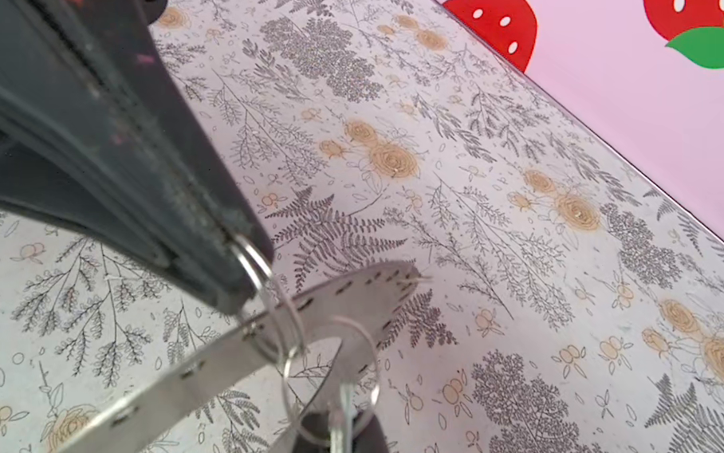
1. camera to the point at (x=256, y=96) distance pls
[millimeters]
488 millimeters.
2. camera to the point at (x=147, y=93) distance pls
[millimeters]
78 millimeters.
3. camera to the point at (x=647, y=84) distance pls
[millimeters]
553 millimeters.
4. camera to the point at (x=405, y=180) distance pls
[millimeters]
467 millimeters.
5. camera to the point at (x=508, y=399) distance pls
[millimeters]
366 millimeters.
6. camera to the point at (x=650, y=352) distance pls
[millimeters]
419 millimeters.
